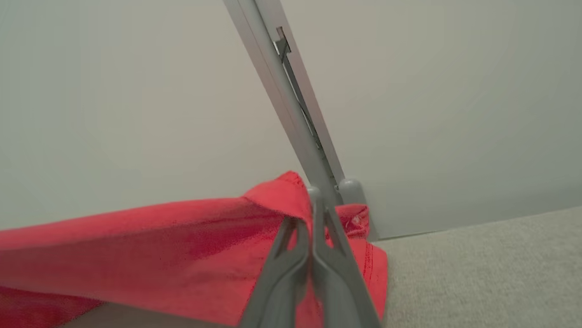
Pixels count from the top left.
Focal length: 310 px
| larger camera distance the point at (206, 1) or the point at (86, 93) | point at (86, 93) |
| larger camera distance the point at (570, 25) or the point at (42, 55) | point at (42, 55) |
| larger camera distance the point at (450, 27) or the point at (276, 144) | point at (276, 144) |
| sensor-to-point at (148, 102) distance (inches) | 21.3 |
